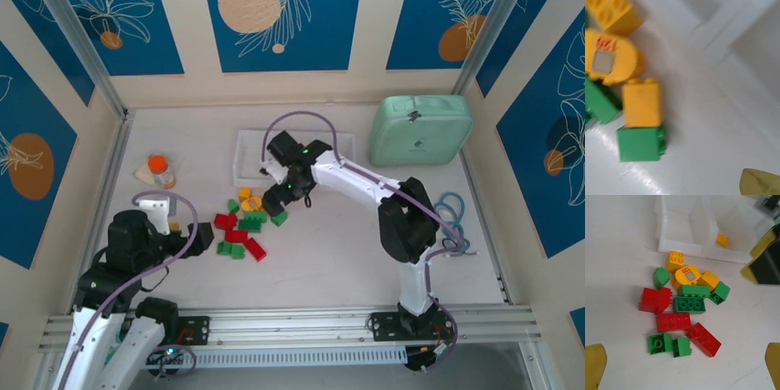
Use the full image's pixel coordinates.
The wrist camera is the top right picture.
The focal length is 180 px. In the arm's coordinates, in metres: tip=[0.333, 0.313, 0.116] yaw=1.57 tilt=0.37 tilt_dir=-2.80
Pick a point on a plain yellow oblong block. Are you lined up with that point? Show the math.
Plain yellow oblong block: at (642, 102)
Spot straight below the gripper: (672, 132)
Offset right in the picture ≈ -0.026 m
Offset up in the picture ≈ 0.033 m
Picture right, in the arm's axes = (cos(yaw), sin(yaw)) = (cos(1.57), sin(1.57)) = (0.001, 1.000)
Picture up, in the arm's axes = (-sin(yaw), cos(yaw)) = (-1.000, 0.001)
Move = offset right * picture right + offset up * picture up = -0.026 * (0.001, 1.000) + 0.033 * (-1.000, 0.001) = (-0.033, -0.026) m
New position = tip + move = (0.333, 0.313) + (-0.033, -0.026) = (0.300, 0.287) m
Length of the move = sqrt((-0.033)^2 + (-0.026)^2) = 0.042 m
Lined up (within 0.02 m)? 0.042 >= 0.02, so no
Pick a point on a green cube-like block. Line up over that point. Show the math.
Green cube-like block: at (640, 143)
Spot straight below the gripper: (672, 132)
Offset right in the picture ≈ -0.027 m
Offset up in the picture ≈ -0.005 m
Picture right, in the arm's axes = (cos(yaw), sin(yaw)) = (cos(1.57), sin(1.57)) = (0.001, 1.000)
Picture up, in the arm's axes = (-sin(yaw), cos(yaw)) = (-1.000, 0.001)
Move = offset right * picture right + offset up * picture up = -0.027 * (0.001, 1.000) + (-0.005) * (-1.000, 0.001) = (0.005, -0.027) m
New position = tip + move = (0.333, 0.313) + (0.005, -0.027) = (0.338, 0.286) m
Length of the move = sqrt(0.005^2 + (-0.027)^2) = 0.027 m
Already lined up (within 0.02 m)? 0.027 >= 0.02, so no
